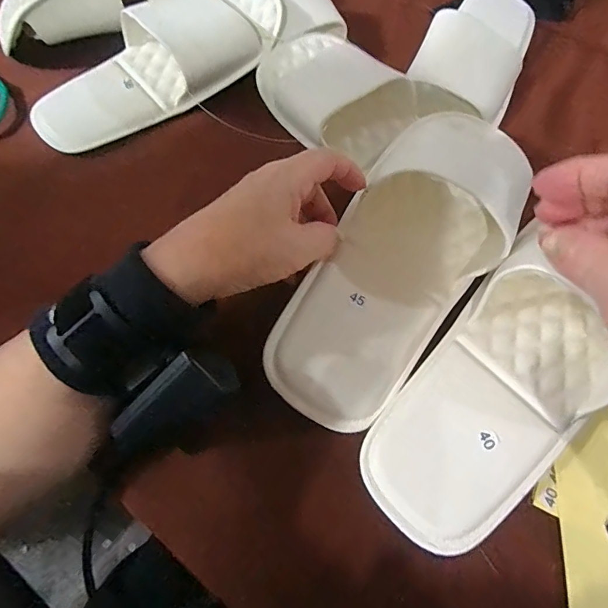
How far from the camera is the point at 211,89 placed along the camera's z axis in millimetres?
384

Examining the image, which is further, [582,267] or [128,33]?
[128,33]

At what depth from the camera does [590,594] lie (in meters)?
0.23

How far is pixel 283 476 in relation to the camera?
26.5 cm

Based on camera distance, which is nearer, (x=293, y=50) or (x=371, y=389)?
(x=371, y=389)

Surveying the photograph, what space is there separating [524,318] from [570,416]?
2.65 inches

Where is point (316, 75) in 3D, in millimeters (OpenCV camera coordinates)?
(12, -194, 358)

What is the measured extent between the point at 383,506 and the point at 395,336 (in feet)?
0.33

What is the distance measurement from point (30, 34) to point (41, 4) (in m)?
0.03

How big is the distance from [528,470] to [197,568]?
0.642 feet

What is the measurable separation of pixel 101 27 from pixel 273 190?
1.082ft

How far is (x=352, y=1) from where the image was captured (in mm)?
466

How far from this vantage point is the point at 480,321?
0.28 meters

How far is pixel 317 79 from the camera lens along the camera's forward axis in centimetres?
35.5

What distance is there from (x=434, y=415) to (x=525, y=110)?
329 mm

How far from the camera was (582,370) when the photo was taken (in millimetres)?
273

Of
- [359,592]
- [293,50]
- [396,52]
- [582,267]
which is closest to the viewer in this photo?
[582,267]

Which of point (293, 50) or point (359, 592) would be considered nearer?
point (359, 592)

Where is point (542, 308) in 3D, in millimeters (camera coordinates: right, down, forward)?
(166, 3, 289)

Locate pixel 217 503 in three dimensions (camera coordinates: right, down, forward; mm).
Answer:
(-48, 114, 258)

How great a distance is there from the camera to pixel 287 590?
24.5 cm

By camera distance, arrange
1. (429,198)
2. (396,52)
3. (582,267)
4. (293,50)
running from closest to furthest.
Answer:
(582,267) → (429,198) → (293,50) → (396,52)

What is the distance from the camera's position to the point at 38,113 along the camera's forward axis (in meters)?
0.38
